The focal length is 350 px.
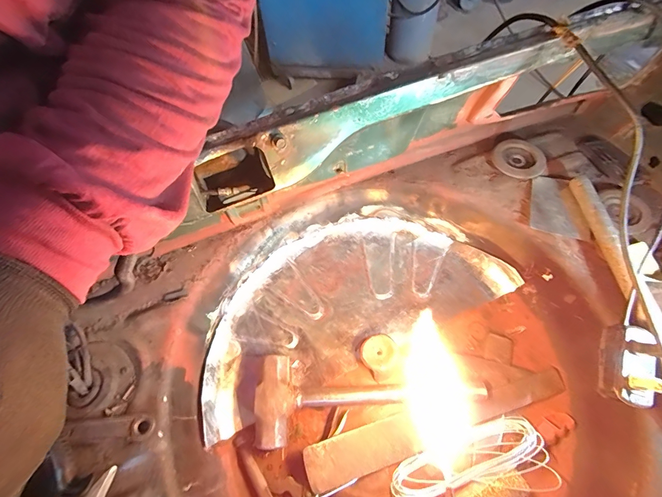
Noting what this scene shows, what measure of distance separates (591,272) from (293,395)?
477 mm

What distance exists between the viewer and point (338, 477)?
0.48m

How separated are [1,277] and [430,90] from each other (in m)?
0.38

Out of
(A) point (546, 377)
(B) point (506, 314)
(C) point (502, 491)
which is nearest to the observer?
(C) point (502, 491)

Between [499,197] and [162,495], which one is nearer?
[162,495]

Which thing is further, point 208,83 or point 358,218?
point 358,218

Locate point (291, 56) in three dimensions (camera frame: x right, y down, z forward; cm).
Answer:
(-21.8, -106.0, 192.1)

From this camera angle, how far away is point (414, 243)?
679mm

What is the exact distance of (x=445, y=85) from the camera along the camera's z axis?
0.38 m

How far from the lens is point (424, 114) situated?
0.52 meters

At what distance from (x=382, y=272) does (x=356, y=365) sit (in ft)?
0.59

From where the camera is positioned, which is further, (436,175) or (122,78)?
(436,175)

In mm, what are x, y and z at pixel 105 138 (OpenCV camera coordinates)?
(-129, -63, 200)

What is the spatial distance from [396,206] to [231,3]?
46.6cm

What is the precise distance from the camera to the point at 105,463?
41.1cm

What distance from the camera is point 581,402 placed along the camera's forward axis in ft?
1.72

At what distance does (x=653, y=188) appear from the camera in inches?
22.87

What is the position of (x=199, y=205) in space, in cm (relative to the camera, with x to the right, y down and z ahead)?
(-12.9, -4.2, 34.3)

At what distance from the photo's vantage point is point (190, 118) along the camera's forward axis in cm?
24.0

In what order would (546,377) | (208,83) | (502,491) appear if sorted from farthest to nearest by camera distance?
(546,377)
(502,491)
(208,83)

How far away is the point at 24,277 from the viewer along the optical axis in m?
0.17

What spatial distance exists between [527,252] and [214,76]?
1.770 ft

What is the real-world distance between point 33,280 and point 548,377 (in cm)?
65.3
